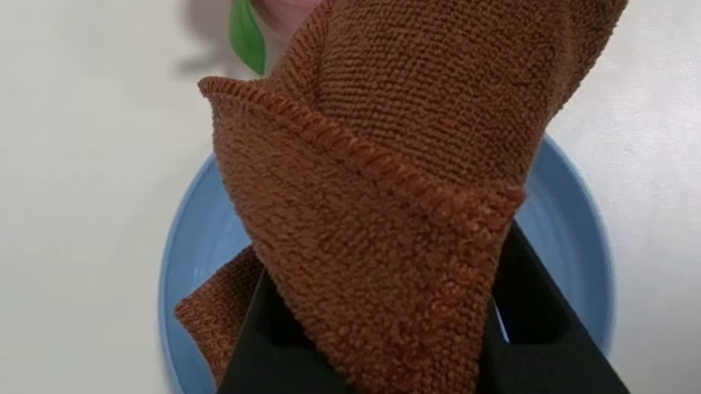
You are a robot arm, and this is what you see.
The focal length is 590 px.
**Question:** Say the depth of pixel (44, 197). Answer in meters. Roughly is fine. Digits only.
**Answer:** 0.34

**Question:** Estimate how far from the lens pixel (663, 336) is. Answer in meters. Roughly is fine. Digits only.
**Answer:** 0.25

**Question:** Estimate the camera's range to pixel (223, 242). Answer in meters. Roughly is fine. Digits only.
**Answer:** 0.30

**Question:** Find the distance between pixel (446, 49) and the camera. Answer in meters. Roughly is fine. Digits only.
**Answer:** 0.08

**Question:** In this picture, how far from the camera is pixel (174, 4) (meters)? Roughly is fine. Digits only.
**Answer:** 0.36

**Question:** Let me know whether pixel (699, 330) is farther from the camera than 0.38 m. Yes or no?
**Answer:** No.

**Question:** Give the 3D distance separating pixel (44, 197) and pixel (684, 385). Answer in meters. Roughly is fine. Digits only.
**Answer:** 0.34

